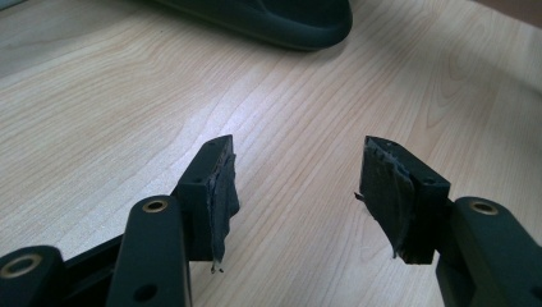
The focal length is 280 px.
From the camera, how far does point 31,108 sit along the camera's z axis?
0.461ft

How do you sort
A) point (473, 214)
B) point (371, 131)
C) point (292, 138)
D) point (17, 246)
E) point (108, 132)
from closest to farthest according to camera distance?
point (473, 214) < point (17, 246) < point (108, 132) < point (292, 138) < point (371, 131)

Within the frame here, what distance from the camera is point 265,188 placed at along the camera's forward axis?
160 mm

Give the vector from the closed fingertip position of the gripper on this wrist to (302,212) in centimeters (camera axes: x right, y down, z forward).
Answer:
(0.8, 3.2, 4.9)

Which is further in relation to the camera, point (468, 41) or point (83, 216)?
point (468, 41)

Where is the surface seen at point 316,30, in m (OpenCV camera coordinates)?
(0.032, -0.088, 0.198)

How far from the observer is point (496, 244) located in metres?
0.057

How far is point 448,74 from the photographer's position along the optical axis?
260mm

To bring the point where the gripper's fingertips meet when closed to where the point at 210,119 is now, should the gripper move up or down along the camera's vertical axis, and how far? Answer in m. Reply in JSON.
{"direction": "up", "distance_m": 0.023}

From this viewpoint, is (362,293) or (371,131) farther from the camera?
(371,131)

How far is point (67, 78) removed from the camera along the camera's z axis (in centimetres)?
15.2

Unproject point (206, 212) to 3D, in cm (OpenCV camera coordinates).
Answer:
(-1.7, 1.6, 7.4)

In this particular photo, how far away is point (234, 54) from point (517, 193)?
9.71 inches

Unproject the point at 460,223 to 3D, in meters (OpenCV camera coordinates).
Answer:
(0.045, 0.017, 0.065)

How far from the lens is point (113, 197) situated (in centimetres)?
13.5

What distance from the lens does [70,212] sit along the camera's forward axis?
12.7 cm

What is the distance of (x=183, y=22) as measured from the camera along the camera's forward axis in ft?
0.630

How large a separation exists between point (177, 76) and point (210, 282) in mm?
121

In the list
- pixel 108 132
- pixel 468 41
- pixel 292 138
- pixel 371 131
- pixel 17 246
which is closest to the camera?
pixel 17 246

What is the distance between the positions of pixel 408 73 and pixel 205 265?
22.5 centimetres

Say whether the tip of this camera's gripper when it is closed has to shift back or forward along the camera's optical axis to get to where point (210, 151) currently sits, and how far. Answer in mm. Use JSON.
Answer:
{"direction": "back", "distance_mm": 20}

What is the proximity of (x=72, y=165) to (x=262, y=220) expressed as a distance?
0.099 meters

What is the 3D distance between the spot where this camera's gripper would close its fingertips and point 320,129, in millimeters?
83

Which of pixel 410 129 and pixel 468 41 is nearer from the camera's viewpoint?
pixel 410 129

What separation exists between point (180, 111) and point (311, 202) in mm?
94

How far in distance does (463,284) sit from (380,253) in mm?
106

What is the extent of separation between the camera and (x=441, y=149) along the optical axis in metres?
0.216
